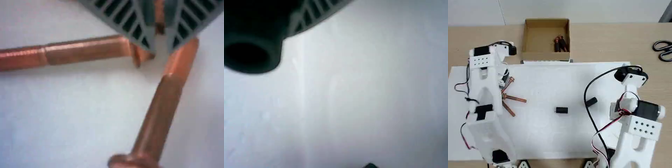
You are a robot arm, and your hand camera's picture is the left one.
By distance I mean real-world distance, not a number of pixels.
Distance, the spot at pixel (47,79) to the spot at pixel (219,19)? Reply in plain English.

Close to 16.7 centimetres.

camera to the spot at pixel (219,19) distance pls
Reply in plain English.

I'd say 13.6 centimetres.

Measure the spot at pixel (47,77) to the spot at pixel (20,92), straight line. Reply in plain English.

It's about 3.7 centimetres.

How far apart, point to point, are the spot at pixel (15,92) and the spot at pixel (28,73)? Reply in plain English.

About 3.0 centimetres.

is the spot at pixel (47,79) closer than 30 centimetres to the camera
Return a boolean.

True

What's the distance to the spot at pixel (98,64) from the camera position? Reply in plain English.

I'd say 15.4 centimetres.

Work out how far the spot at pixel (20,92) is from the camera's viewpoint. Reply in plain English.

That's 16.7 centimetres.

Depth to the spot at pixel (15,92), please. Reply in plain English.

Estimated at 16.7 centimetres.

